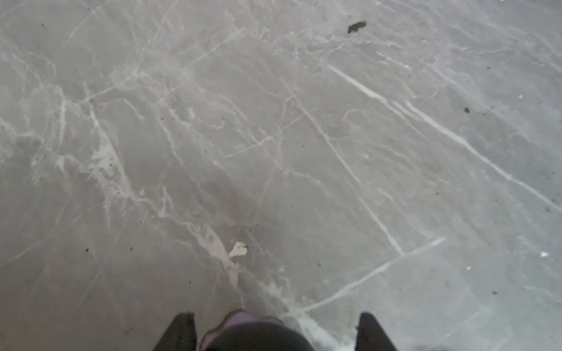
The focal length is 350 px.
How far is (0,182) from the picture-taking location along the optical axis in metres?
0.15

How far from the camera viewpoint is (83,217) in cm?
15.0

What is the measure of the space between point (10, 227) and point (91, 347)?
5.8 cm

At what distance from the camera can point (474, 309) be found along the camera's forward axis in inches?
6.17

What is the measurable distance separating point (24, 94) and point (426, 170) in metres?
0.19

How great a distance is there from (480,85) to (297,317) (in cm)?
13.6

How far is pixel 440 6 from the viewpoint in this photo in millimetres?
177

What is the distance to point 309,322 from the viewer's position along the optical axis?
151mm

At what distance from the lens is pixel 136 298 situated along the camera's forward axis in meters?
0.15

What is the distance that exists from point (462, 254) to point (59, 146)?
7.28 inches

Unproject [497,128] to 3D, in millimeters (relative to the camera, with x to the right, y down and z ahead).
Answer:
(105, -22, 169)

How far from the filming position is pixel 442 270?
0.519 feet

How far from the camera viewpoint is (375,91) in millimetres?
168

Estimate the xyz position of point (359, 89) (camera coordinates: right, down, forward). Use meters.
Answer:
(0.038, -0.040, 0.167)

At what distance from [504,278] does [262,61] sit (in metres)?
0.14

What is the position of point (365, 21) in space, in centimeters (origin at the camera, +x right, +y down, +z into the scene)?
(4.3, -7.5, 17.2)

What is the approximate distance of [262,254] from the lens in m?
0.15

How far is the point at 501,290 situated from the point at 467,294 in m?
0.01
